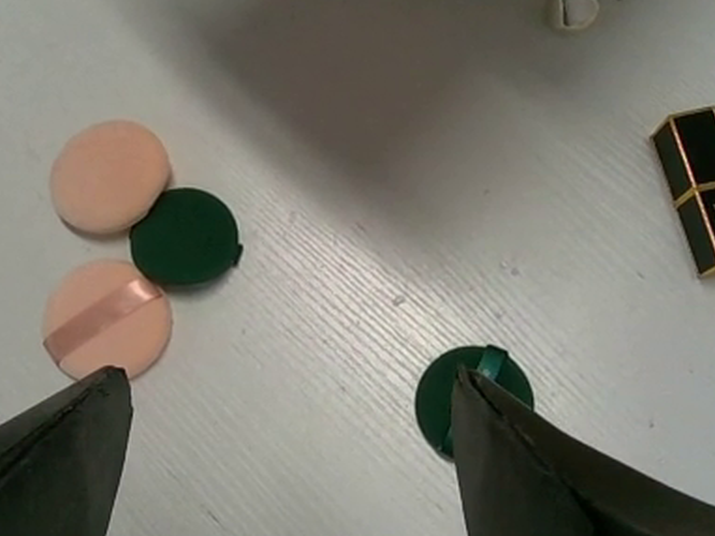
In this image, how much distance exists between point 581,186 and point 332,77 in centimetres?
13.4

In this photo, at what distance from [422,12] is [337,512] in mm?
252

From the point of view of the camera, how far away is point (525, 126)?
0.369 m

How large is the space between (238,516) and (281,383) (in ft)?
0.203

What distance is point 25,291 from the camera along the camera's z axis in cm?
34.5

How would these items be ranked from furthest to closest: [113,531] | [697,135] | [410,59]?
[410,59] > [697,135] > [113,531]

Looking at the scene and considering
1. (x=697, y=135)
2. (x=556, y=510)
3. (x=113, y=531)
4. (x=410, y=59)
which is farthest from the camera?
(x=410, y=59)

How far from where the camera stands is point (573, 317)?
34.3 centimetres

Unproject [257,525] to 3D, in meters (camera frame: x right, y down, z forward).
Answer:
(-0.044, 0.114, 0.317)

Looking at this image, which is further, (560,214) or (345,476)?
(560,214)

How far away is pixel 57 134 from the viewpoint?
36.8 cm

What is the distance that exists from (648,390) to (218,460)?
19.7 centimetres

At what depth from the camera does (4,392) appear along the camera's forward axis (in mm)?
332

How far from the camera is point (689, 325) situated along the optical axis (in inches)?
13.46

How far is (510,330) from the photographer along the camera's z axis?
0.341 m

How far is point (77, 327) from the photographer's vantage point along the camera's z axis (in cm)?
33.3

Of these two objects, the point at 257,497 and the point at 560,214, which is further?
the point at 560,214

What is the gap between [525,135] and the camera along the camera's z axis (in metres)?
0.367

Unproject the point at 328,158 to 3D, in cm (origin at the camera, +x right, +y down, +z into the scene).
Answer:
(-1.5, -5.3, 36.4)

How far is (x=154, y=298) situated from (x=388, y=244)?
11.3 cm

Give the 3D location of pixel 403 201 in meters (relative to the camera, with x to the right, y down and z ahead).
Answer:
(0.022, -0.032, 0.358)

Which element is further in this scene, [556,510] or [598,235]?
[598,235]

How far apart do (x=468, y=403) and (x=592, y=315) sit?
224 mm
